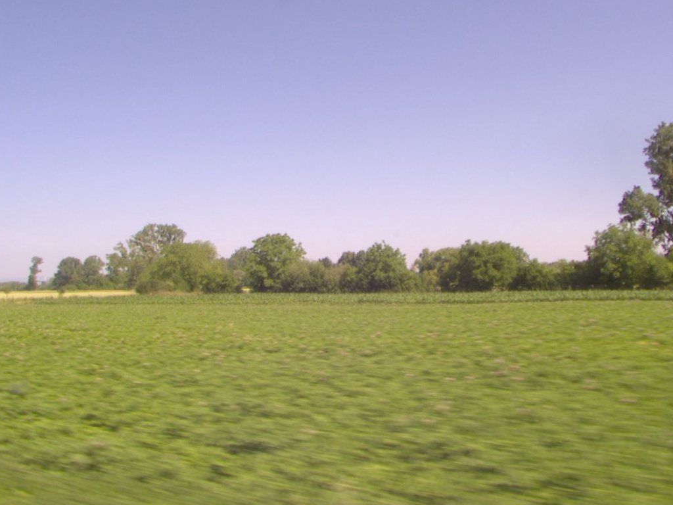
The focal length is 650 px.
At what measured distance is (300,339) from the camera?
78.3 feet

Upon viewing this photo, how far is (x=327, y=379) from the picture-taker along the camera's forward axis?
11.8 m

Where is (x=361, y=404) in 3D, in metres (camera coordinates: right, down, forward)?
(0.35, 2.04, 8.89)

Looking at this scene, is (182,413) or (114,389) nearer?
(182,413)

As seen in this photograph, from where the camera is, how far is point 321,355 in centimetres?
1631

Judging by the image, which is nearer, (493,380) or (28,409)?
(28,409)

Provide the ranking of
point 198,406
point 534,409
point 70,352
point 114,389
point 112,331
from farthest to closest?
point 112,331
point 70,352
point 114,389
point 198,406
point 534,409

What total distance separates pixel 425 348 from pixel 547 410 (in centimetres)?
1031

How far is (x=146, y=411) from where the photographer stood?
875cm

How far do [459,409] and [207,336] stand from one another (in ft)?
55.5

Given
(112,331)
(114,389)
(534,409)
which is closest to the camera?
(534,409)

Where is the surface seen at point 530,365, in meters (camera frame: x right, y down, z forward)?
(4.14, 2.31, 13.63)

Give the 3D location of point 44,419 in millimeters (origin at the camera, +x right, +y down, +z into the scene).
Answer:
(-3522, 1943, 7723)

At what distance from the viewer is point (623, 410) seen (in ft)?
25.3

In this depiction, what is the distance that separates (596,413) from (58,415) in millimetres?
7062

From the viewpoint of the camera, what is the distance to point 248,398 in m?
8.85

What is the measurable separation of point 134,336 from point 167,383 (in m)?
14.2

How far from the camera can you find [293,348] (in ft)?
65.8

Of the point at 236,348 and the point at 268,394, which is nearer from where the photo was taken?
the point at 268,394

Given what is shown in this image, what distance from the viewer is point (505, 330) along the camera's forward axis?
24.0 meters

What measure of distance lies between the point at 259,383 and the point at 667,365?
7.82 m

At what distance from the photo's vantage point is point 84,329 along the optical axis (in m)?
30.7

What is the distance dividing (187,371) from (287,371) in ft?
7.53
